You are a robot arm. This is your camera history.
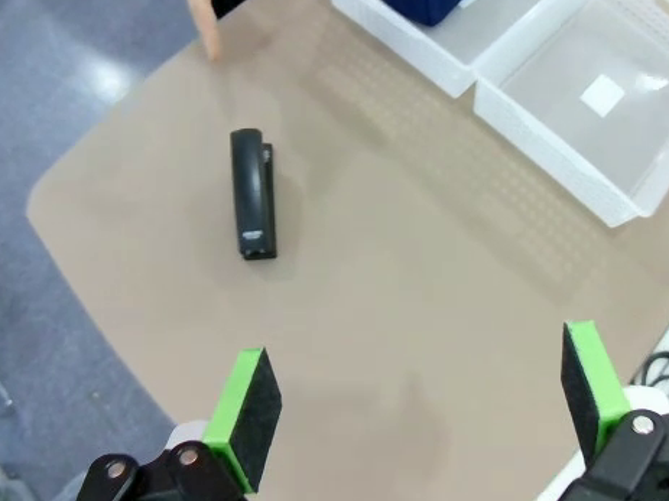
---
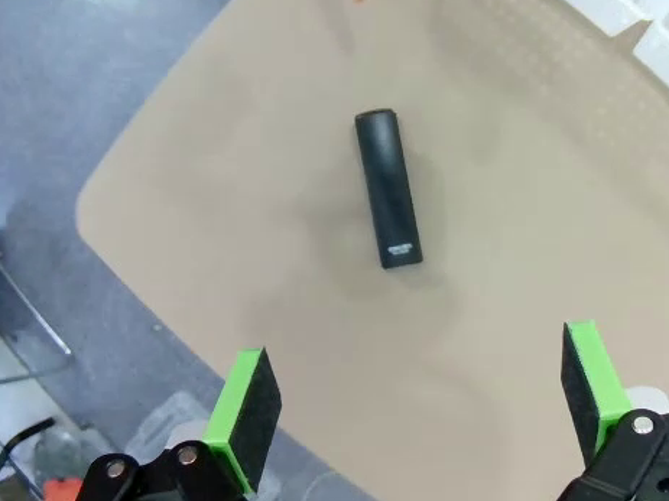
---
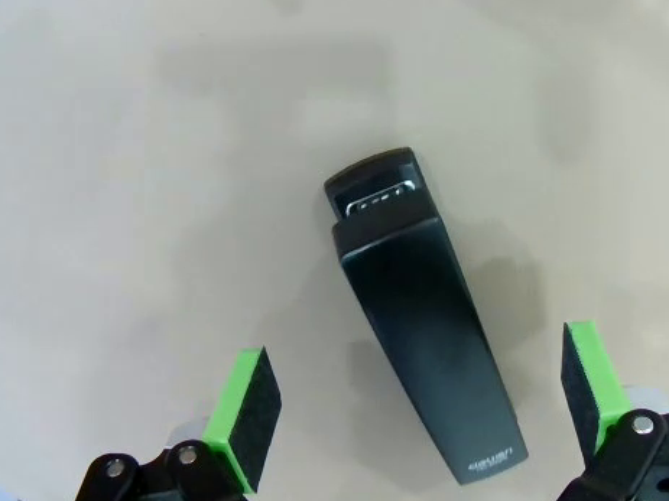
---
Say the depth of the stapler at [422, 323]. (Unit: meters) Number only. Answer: 0.134
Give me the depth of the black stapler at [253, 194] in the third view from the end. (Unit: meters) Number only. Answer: 0.460
